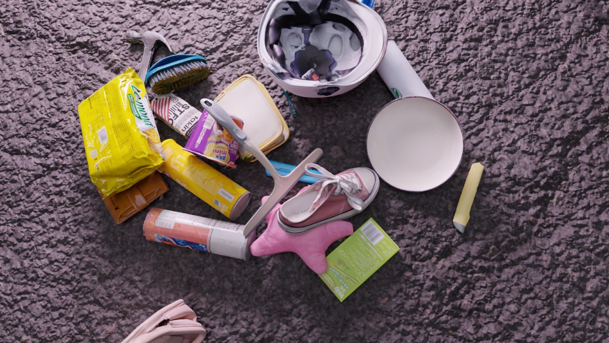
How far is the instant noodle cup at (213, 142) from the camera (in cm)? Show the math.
Opposite edges: (183, 147), (235, 165)
True size across the line of sight ≈ 11.0 cm
Size in the image = √((235 − 183)² + (165 − 147)²) = 55 px
Focal length ≈ 440 px
Distance from the camera = focal length × true size ÷ size in the image = 440 × 11.0 ÷ 55 = 88.0 cm
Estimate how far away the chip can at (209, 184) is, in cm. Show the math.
Opposite edges: (162, 146), (247, 204)
True size across the line of sight ≈ 21.5 cm
Size in the image = √((247 − 162)² + (204 − 146)²) = 103 px
Distance from the camera = focal length × true size ÷ size in the image = 440 × 21.5 ÷ 103 = 91.8 cm
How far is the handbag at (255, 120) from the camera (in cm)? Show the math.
Opposite edges: (230, 84), (270, 152)
True size across the line of sight ≈ 16.9 cm
Size in the image = √((270 − 230)² + (152 − 84)²) = 79 px
Distance from the camera = focal length × true size ÷ size in the image = 440 × 16.9 ÷ 79 = 94.1 cm
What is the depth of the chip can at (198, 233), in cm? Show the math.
Opposite edges: (144, 222), (250, 244)
True size across the line of sight ≈ 22.0 cm
Size in the image = √((250 − 144)² + (244 − 222)²) = 108 px
Distance from the camera = focal length × true size ÷ size in the image = 440 × 22.0 ÷ 108 = 89.6 cm
